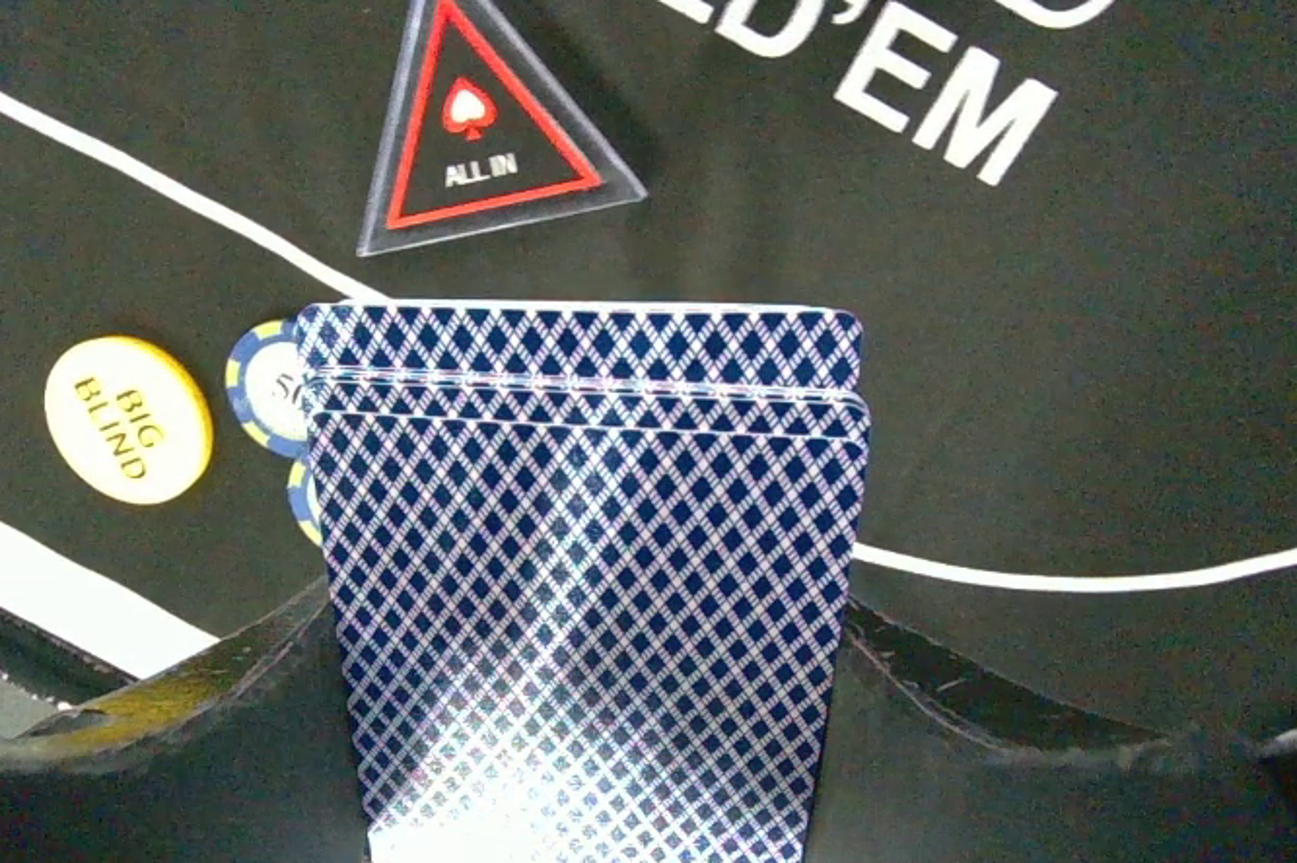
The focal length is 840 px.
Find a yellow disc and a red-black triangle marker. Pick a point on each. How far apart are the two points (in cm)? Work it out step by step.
Yellow disc: at (129, 422), depth: about 24.3 cm
Red-black triangle marker: at (496, 156), depth: about 19.5 cm
Difference across the image: about 12.7 cm
Depth difference = 24.3 - 19.5 = 4.8 cm
Total distance = sqrt(difference across the image^2 + depth difference^2) = sqrt(12.7^2 + 4.8^2) = 13.6 cm
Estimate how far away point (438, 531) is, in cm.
10.0
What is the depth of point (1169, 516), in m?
0.208
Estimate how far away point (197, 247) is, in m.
0.225
